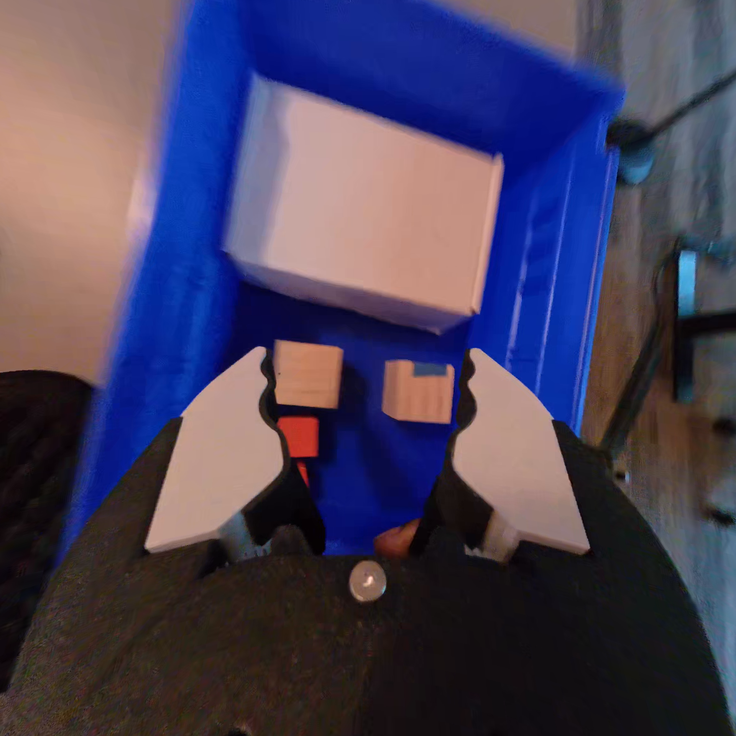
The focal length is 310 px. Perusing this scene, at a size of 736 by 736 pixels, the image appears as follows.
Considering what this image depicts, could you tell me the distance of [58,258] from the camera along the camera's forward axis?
202 millimetres

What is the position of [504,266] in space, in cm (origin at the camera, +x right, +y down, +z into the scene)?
(10.2, -7.6, 23.1)

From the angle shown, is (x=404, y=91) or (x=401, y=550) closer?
(x=401, y=550)

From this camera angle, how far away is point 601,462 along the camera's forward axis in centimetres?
27.6

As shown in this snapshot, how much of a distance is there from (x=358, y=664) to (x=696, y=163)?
2.018 m

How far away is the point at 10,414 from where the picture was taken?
180 mm

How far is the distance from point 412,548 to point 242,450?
0.244 feet

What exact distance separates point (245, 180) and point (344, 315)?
10.4 centimetres

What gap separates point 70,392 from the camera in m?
0.189

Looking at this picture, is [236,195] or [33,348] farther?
[33,348]

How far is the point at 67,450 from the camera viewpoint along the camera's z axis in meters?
0.185

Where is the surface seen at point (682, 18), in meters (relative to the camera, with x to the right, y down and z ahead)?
(1.254, -1.391, 1.229)

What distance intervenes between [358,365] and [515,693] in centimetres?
20.6

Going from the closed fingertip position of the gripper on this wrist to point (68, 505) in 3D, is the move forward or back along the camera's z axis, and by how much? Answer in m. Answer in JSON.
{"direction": "forward", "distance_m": 0.040}

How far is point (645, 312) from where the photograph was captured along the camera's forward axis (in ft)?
3.939

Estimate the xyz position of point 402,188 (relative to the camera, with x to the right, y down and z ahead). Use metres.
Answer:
(0.021, -0.110, 0.190)

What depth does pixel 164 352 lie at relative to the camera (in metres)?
0.147

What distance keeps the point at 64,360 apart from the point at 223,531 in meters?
0.224

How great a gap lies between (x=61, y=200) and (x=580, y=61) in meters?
1.685

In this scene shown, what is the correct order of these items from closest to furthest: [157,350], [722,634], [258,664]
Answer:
[258,664], [157,350], [722,634]

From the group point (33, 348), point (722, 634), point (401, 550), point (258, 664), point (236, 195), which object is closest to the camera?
point (258, 664)

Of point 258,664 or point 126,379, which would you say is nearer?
point 258,664

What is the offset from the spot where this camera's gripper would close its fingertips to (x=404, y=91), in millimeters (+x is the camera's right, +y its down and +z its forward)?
(22, -157, 40)

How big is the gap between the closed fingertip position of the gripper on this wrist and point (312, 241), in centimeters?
8.1

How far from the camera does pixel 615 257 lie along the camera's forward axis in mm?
1174

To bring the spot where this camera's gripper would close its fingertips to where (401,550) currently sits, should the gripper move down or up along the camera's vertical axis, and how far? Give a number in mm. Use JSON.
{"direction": "down", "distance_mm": 77}

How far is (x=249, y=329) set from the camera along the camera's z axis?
8.77 inches
